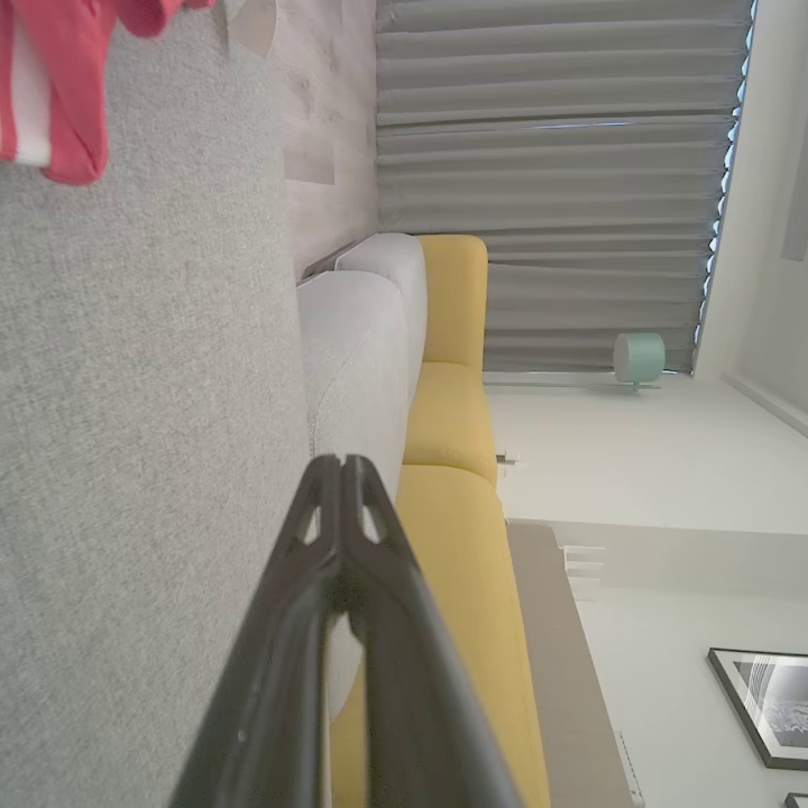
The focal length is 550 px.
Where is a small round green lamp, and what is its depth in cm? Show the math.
Pixel: (637, 357)
Edge pixels: (639, 332), (639, 389)
Apparent size = 389 − 332 = 57 px
Real size ≈ 32.4 cm
Distance from the camera = focal length × real size / apparent size = 550 × 32.4 / 57 = 312.6 cm
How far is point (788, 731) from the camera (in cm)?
147.9
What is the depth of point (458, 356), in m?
2.895
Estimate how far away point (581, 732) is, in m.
1.215
